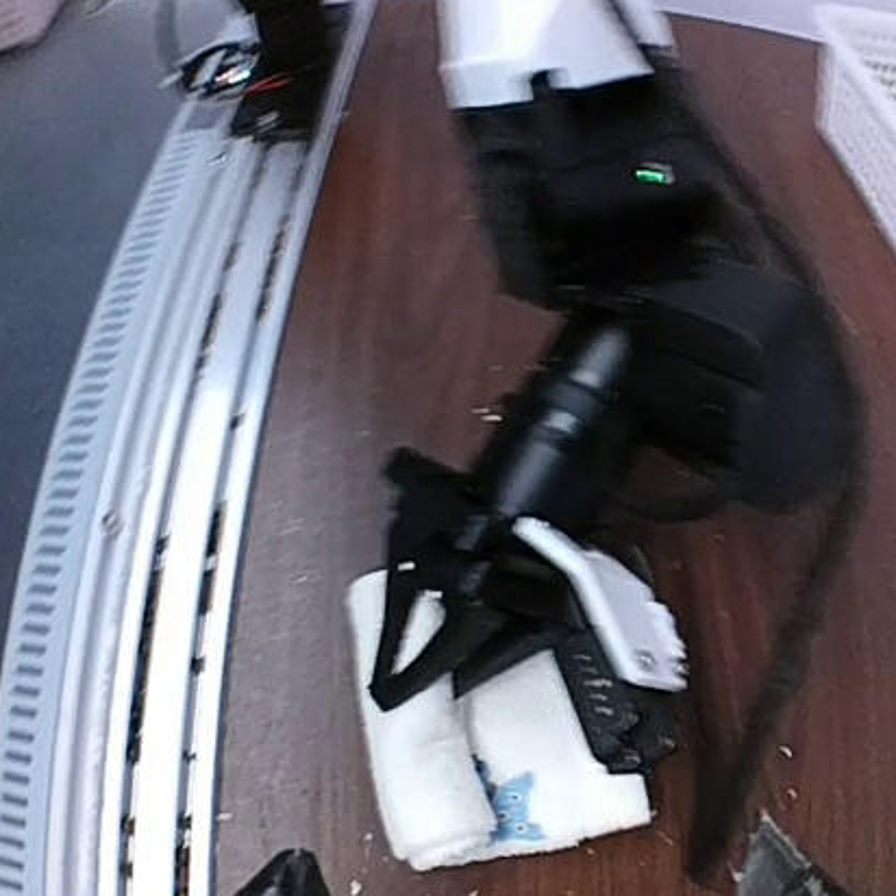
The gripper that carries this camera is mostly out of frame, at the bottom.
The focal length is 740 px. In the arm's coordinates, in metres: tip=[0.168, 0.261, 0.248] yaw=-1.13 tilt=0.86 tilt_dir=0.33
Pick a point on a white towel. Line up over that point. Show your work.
White towel: pixel (488, 773)
Going straight down, the gripper lands at: (473, 844)
Gap right in the image ≈ 0.007 m
Gap up in the image ≈ 0.032 m
Image right, in the arm's axes = (cos(yaw), sin(yaw)) = (cos(-1.13), sin(-1.13)) = (0.427, -0.904)
Image up, in the arm's axes = (-sin(yaw), cos(yaw)) = (0.904, 0.427)
Move = gap right × image right + gap up × image up = 0.007 × (0.427, -0.904) + 0.032 × (0.904, 0.427) = (0.032, 0.007) m
Goal = tip + move = (0.168, 0.261) + (0.032, 0.007) = (0.200, 0.268) m
Length of the move = √(0.032² + 0.007²) = 0.033 m
Lined up before the move (within 0.02 m)? 0.033 ≥ 0.02, so no
